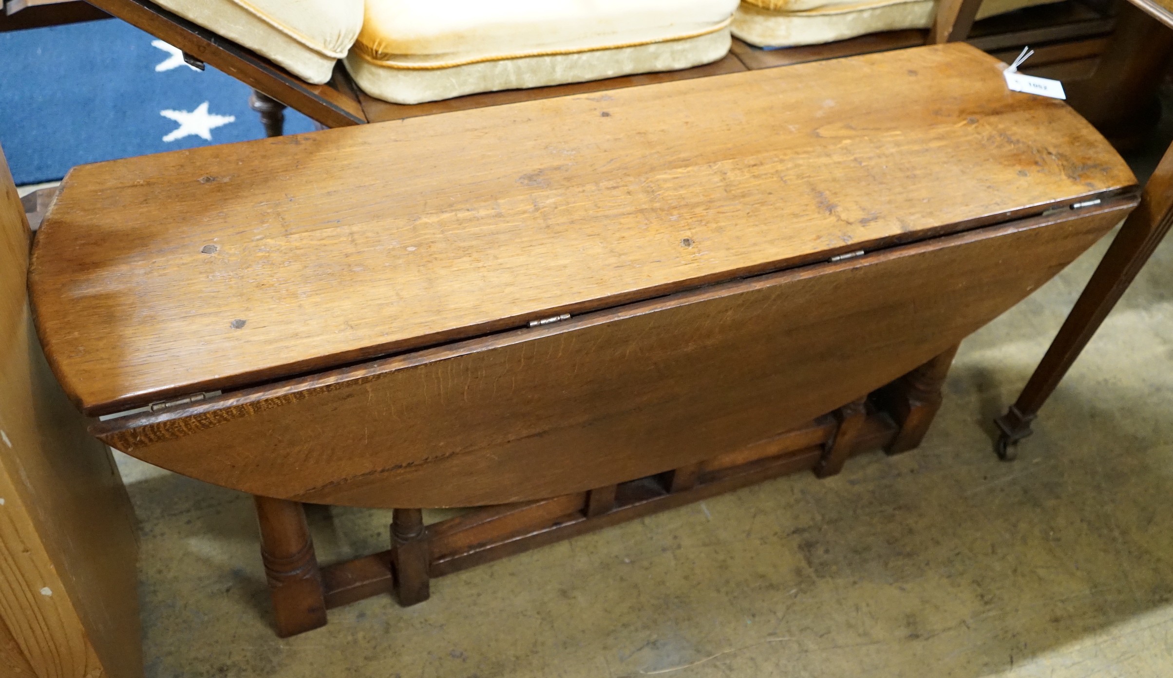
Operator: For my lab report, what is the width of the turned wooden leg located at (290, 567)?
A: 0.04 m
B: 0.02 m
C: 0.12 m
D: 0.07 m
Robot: D
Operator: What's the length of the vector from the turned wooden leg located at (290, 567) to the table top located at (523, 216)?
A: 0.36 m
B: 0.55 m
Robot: B
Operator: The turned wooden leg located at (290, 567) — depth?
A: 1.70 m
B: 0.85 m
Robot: A
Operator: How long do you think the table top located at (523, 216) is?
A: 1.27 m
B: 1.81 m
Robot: A
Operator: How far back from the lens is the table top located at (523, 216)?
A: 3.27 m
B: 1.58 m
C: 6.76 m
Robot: B
